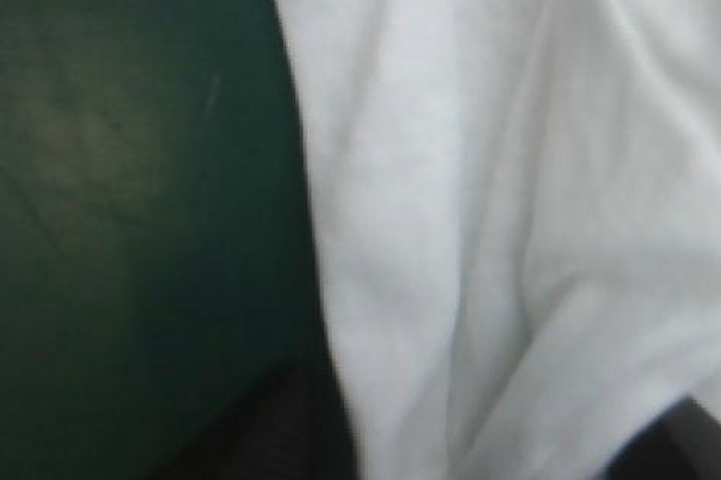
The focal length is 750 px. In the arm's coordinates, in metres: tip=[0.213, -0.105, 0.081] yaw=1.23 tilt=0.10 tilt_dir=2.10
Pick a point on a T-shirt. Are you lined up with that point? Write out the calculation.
T-shirt: pixel (468, 345)
Spot straight below the gripper: (471, 413)
Gap right in the image ≈ 0.000 m
Gap up in the image ≈ 0.012 m
Image right, in the arm's axes = (cos(yaw), sin(yaw)) = (cos(1.23), sin(1.23)) = (0.334, 0.942)
Image up, in the arm's axes = (-sin(yaw), cos(yaw)) = (-0.942, 0.334)
Move = gap right × image right + gap up × image up = 0.000 × (0.334, 0.942) + 0.012 × (-0.942, 0.334) = (-0.011, 0.004) m
Target = tip + move = (0.213, -0.105) + (-0.011, 0.004) = (0.202, -0.101) m
Distance to move = √((-0.011)² + 0.004²) = 0.012 m
Lined up (within 0.02 m)? 0.012 < 0.02, so yes
